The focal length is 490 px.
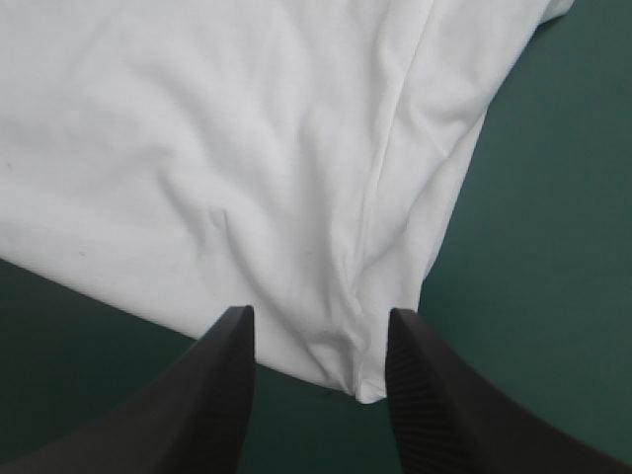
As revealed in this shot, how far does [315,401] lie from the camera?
0.272 meters

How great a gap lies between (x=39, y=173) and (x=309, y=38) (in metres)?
0.187

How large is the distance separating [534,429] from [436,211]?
0.195 metres

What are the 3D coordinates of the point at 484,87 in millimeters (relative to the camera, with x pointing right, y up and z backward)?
(88, 66, -254)

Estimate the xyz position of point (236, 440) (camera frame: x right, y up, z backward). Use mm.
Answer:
(-16, -48, -103)

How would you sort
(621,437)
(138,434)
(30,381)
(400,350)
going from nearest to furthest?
(138,434), (400,350), (621,437), (30,381)

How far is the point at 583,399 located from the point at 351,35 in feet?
0.753

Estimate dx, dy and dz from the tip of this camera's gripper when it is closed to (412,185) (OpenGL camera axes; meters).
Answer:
(0.047, 0.047, -0.121)

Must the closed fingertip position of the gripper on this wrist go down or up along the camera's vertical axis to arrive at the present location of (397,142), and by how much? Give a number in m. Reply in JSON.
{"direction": "up", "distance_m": 0.069}

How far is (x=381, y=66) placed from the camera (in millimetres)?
265

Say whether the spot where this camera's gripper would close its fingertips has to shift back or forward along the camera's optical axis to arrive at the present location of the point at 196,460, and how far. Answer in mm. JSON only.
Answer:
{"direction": "back", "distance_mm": 52}

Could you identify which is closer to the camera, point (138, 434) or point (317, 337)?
point (138, 434)

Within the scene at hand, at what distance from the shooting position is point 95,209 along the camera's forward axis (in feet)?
0.981

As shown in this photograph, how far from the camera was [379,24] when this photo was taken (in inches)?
10.87

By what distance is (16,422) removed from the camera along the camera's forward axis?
0.989 feet

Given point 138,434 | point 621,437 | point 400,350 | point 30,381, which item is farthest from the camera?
point 30,381

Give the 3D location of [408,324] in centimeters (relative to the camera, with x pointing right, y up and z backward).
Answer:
(2.1, -2.4, -10.7)

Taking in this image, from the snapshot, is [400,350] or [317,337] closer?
[400,350]

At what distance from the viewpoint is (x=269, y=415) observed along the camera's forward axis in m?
0.276

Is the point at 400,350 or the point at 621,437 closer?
the point at 400,350

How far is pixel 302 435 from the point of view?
0.272 metres

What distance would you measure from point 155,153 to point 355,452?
20.6cm

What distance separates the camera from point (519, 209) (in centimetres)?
26.0

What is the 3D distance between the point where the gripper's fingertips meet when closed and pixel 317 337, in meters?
0.127

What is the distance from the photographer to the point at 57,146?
30.7 centimetres

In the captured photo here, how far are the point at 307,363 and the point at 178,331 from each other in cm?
7.9

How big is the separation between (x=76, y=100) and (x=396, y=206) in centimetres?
21.1
